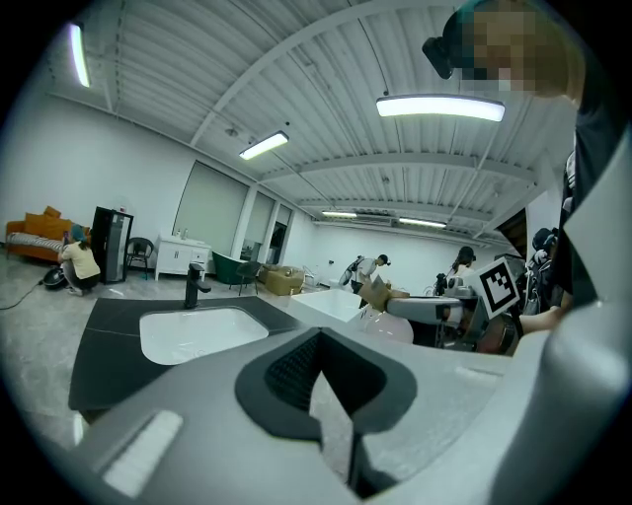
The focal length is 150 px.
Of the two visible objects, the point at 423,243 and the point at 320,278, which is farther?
the point at 320,278

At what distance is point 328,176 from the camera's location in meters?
2.959

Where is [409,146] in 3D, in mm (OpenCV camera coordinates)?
(1248, -1468, 1574)

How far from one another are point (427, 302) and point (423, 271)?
4735 millimetres

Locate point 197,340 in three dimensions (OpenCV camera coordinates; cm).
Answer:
(-40.1, 29.0, 37.5)

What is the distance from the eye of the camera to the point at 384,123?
53.63 inches

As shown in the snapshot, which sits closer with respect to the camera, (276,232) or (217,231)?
(217,231)

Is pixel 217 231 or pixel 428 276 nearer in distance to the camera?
pixel 217 231

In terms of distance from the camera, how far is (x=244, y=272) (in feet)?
9.062

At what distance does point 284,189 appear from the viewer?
13.488 feet

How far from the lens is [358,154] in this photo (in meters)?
2.067

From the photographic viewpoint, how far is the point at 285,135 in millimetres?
1617

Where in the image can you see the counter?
[108,340]

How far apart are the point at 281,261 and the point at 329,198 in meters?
2.445

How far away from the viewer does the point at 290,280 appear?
11.143ft

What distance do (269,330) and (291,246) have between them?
14.447ft

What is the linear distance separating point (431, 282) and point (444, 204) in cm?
226.5

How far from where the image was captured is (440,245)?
12.007ft
